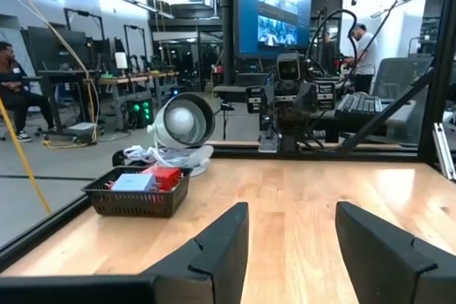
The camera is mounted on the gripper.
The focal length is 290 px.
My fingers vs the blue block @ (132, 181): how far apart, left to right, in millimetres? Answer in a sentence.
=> To line the gripper up with the blue block @ (132, 181), it needs to move 229mm left.
